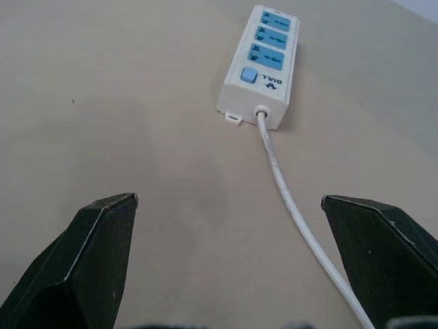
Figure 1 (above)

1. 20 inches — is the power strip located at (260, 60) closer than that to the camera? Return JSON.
{"answer": true}
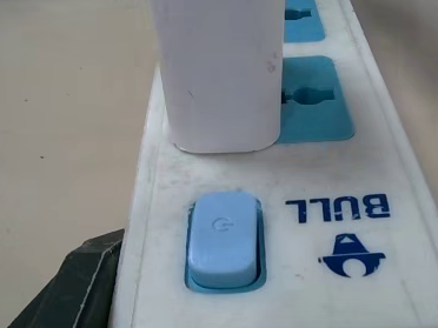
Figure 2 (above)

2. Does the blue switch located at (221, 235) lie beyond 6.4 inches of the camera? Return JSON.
{"answer": false}
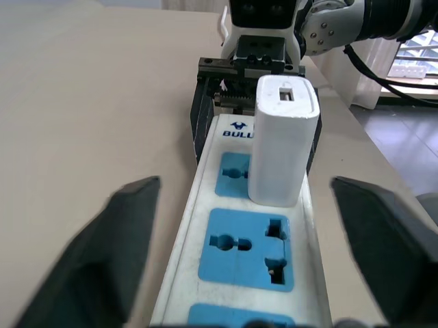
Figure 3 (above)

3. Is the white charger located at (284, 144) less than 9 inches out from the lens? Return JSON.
{"answer": true}
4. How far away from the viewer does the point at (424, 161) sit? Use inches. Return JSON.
{"answer_in": 50.7}
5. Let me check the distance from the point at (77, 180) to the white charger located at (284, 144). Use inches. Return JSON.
{"answer_in": 6.0}
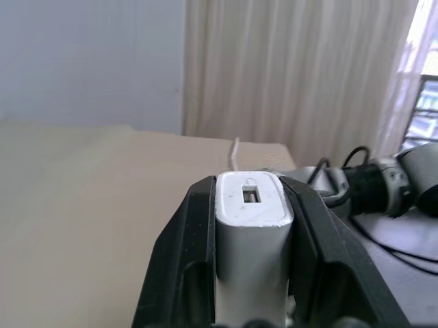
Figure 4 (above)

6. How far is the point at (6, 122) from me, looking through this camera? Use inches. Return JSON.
{"answer_in": 32.3}
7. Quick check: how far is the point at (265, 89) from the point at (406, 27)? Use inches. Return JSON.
{"answer_in": 28.8}
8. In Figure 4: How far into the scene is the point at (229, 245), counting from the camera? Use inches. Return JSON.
{"answer_in": 2.8}
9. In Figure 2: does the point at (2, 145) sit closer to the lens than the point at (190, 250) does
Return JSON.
{"answer": false}
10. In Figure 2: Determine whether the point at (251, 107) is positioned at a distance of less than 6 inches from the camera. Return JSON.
{"answer": true}
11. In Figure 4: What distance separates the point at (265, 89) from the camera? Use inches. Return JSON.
{"answer_in": 58.9}
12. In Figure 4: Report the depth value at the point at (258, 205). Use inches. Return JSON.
{"answer_in": 3.1}
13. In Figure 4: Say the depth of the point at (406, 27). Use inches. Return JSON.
{"answer_in": 50.7}
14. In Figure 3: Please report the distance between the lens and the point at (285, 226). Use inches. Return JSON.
{"answer_in": 4.4}
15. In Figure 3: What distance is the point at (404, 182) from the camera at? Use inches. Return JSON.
{"answer_in": 7.6}
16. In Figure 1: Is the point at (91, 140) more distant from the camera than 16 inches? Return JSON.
{"answer": false}
